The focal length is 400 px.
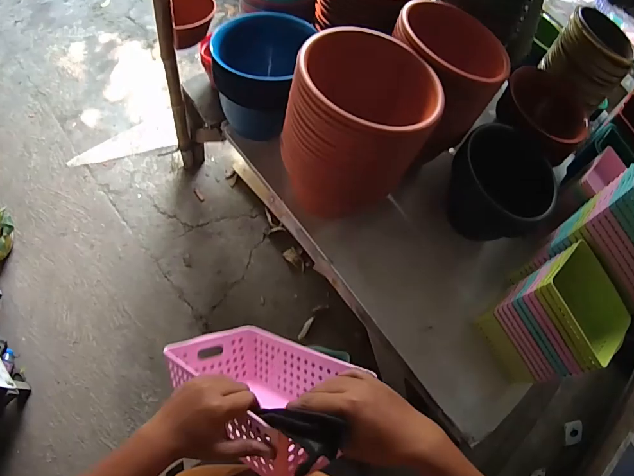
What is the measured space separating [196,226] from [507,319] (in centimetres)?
116.6

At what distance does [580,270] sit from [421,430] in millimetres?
1852

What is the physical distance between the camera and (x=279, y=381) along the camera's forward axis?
0.598 m

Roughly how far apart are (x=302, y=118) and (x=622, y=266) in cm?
82.7

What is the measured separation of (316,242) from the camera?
1.083 m

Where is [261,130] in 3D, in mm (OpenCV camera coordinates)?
(-153, -300, 1069)

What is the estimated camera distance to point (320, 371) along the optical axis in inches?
21.11

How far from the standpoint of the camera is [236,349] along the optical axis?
633mm

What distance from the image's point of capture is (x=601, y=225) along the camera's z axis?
29.47 inches

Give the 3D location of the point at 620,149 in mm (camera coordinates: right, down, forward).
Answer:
(1211, -323, 1189)

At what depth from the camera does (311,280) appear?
1528mm

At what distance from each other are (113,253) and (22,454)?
917mm

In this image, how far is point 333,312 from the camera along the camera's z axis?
146.8 centimetres

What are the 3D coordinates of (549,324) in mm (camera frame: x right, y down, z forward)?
(530, 199, 772)

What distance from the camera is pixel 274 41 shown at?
0.997 m

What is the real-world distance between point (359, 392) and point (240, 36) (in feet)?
3.125

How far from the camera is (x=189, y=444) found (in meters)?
0.352

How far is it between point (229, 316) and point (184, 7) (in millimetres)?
1042
